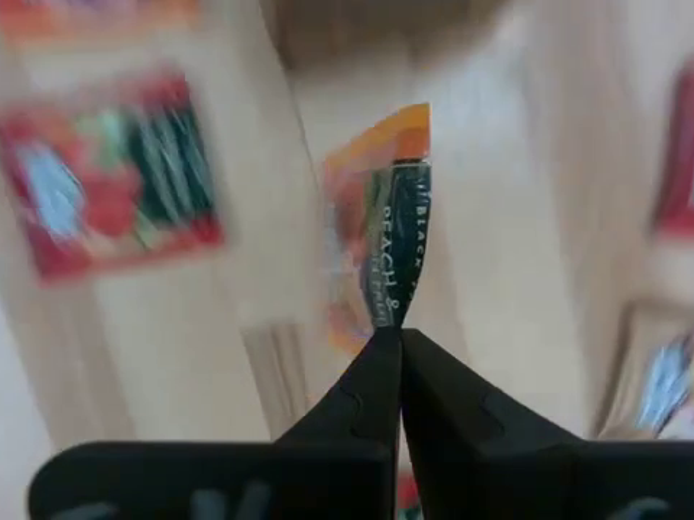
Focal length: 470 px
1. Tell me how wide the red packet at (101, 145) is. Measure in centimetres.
7.6 centimetres
